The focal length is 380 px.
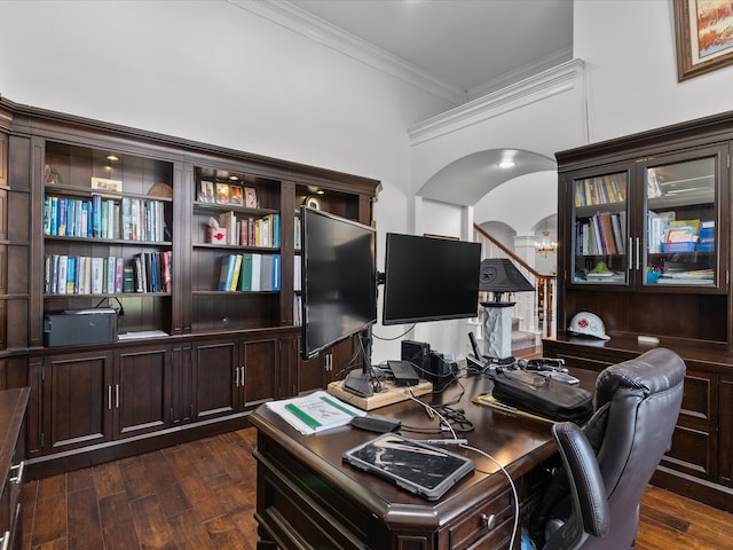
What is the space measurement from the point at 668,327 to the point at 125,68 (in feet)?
13.7

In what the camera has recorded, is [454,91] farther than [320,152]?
Yes

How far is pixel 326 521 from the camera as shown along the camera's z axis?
992mm

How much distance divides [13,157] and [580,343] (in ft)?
12.1

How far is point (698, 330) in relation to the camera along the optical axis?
8.08 feet

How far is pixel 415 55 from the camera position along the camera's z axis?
4254 millimetres

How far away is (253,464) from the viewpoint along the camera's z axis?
2506mm

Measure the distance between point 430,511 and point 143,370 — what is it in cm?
251

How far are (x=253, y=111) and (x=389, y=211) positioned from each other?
176 centimetres

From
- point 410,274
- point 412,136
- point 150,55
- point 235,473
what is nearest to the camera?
point 410,274

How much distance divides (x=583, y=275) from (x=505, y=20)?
2573 mm

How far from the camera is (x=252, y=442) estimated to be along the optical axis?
9.30ft

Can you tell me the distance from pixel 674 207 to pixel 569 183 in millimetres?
653

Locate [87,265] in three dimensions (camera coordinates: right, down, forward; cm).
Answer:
(-181, -6, 249)

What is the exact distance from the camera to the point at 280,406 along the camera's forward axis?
1.31 metres

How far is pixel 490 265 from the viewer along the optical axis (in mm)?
2070

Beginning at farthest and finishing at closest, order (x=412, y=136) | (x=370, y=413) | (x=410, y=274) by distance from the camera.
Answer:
1. (x=412, y=136)
2. (x=410, y=274)
3. (x=370, y=413)

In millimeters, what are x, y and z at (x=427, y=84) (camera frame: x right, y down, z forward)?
(747, -2324, 4684)

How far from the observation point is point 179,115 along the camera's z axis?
295 cm

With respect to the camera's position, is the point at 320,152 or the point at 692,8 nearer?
the point at 692,8

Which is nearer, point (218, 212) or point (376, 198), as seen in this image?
point (218, 212)

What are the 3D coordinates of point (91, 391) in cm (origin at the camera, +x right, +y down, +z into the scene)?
(-176, 74, 246)

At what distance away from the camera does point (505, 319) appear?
1924 mm
